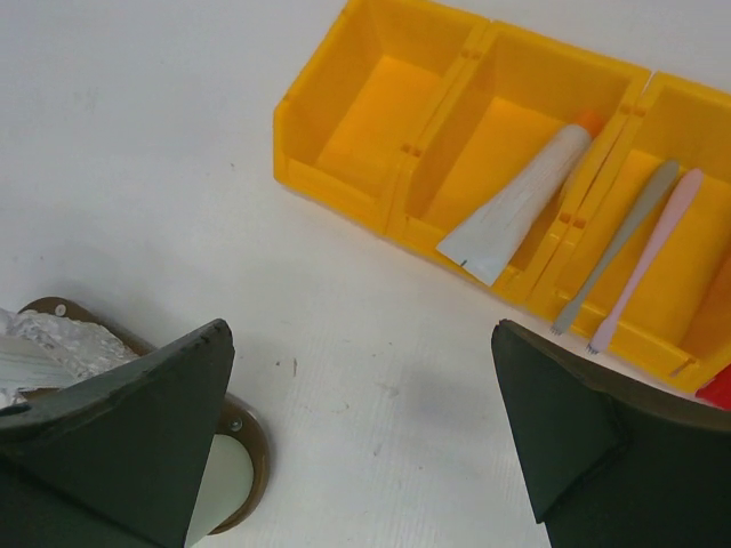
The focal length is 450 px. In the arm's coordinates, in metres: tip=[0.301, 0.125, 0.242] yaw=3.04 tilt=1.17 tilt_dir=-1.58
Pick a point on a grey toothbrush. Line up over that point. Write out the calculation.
Grey toothbrush: pixel (664, 177)
Where the gripper would land: (426, 374)
Gap right in the picture: about 0.191 m
Gap up in the picture: about 0.145 m
Picture right, in the arm's axes = (cos(yaw), sin(yaw)) = (cos(3.04), sin(3.04)) = (-0.995, 0.101)
Picture up, in the arm's axes = (-sin(yaw), cos(yaw)) = (-0.101, -0.995)
Move = gap right * picture right + gap up * picture up = 0.191 * (-0.995, 0.101) + 0.145 * (-0.101, -0.995) = (-0.205, -0.125) m
Goal = tip + move = (0.301, 0.125) + (-0.205, -0.125) = (0.096, 0.000) m
Distance to move = sqrt((-0.205)^2 + (-0.125)^2) = 0.240 m
Lined up to begin with (within 0.02 m)? 0.240 >= 0.02, so no
